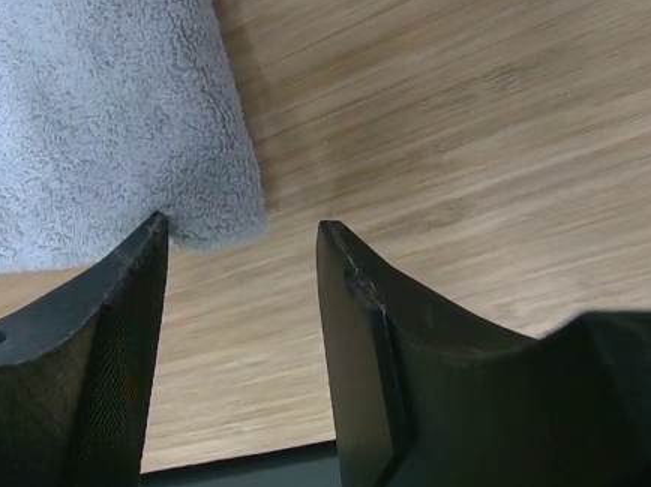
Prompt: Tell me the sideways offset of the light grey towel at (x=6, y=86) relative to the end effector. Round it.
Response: 6 centimeters left

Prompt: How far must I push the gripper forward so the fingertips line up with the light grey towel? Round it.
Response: 3 centimeters

